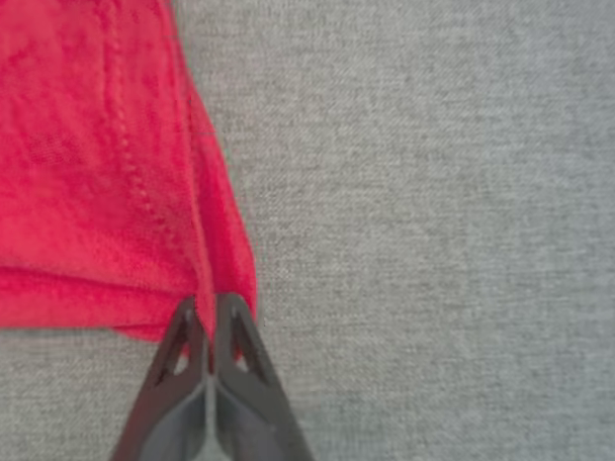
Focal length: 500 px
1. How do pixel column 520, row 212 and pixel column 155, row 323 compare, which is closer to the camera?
Pixel column 155, row 323
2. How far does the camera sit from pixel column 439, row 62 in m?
0.13 m
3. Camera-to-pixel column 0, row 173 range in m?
0.10 m
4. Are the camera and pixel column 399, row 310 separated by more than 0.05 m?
Yes
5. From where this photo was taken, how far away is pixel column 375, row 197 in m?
0.12 m
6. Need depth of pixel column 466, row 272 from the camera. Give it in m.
0.12 m
